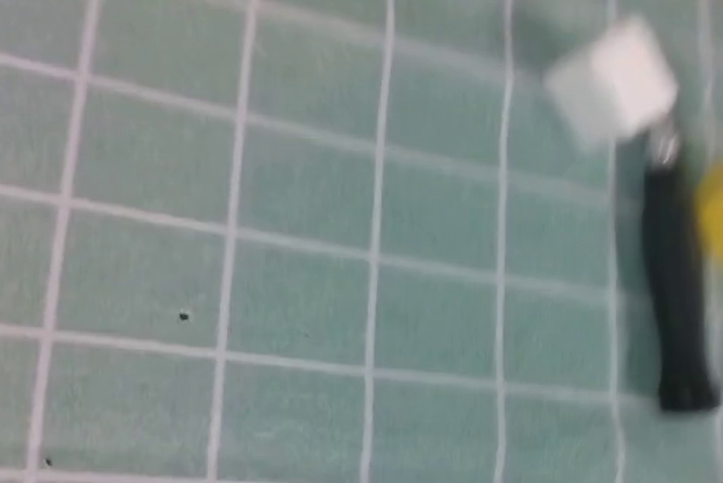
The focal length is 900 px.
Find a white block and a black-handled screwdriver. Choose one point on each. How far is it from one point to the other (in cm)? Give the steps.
White block: pixel (610, 80), depth ≈ 32.1 cm
Black-handled screwdriver: pixel (674, 290), depth ≈ 33.6 cm
Difference in the image plane ≈ 7.8 cm
Depth difference = 33.6 - 32.1 = 1.5 cm
Total distance = sqrt(difference in the image plane^2 + depth difference^2) = sqrt(7.8^2 + 1.5^2) = 7.9 cm
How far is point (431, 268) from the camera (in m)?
0.321
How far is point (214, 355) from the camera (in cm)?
28.6
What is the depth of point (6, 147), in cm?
27.2
